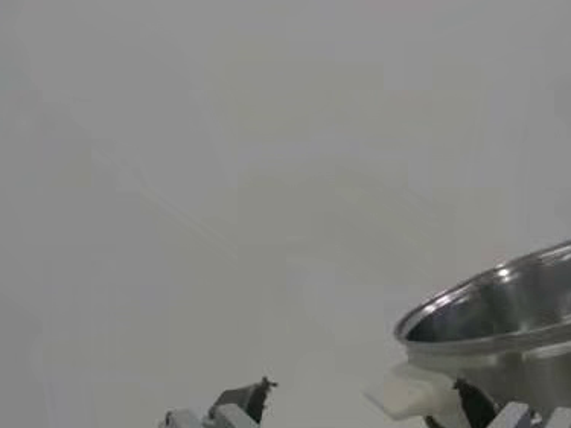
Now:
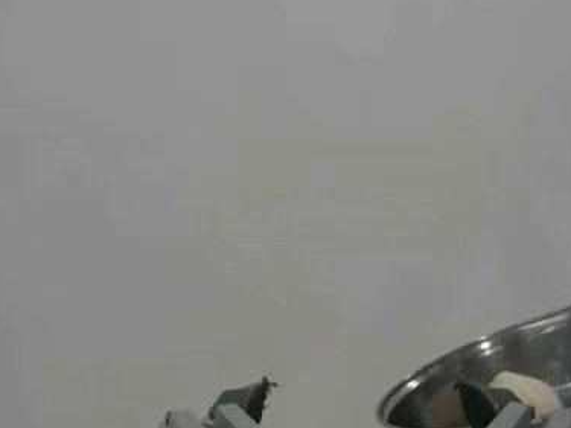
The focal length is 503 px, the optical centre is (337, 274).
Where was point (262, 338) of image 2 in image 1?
[281, 271]
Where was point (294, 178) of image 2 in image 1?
[311, 110]
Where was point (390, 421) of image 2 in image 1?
[408, 337]
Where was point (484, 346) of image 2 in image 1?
[503, 273]
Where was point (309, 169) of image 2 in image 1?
[326, 100]
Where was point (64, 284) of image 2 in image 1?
[87, 217]
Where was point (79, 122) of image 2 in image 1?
[93, 53]
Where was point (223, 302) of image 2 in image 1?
[242, 235]
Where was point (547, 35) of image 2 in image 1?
out of view
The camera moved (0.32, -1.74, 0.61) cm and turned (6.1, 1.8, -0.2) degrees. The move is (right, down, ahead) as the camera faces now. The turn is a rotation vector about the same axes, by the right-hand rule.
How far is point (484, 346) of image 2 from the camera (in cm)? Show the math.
Same point in image 1: (503, 273)
Lens distortion: small
Corrected for the turn = (503, 273) rotated by (-6.1, -1.8, 0.2) degrees = (486, 327)
Parallax in y = 327 - 346 = -19 px
Pixels from centre = 327 - 274 = 53 px
Depth = (focal length × move down - pixels from centre × move ahead) / parallax = (503 × (-1.74) - 53 × 0.61) / (-19) = (-875.22 - 32.33) / (-19) = -907.55 / (-19) = 47.8 cm
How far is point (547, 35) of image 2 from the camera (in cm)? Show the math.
Same point in image 1: out of view, so can't triangulate
Depth by eye ≈ 84.0 cm
